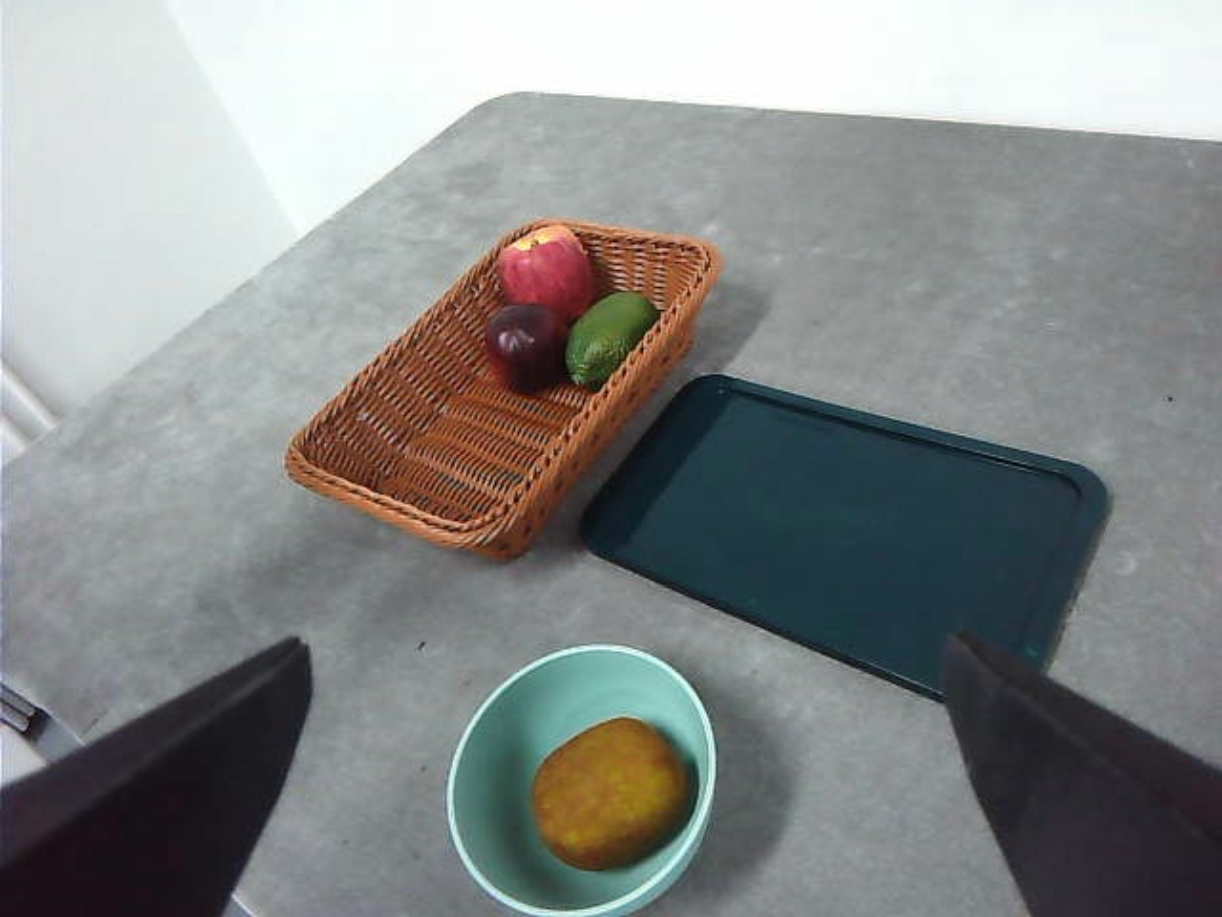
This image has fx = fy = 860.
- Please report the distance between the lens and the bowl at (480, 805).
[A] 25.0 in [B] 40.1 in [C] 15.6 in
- [C] 15.6 in
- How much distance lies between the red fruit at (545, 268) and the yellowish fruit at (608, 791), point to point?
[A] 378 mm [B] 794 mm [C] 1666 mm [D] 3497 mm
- [A] 378 mm
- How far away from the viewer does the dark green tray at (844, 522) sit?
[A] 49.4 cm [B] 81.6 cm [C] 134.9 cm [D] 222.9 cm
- [A] 49.4 cm
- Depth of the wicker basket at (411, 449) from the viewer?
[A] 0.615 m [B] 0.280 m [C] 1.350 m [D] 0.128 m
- [A] 0.615 m
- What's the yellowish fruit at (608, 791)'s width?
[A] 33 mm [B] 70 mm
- [B] 70 mm
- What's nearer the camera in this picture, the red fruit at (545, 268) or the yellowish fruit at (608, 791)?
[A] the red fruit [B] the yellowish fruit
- [B] the yellowish fruit
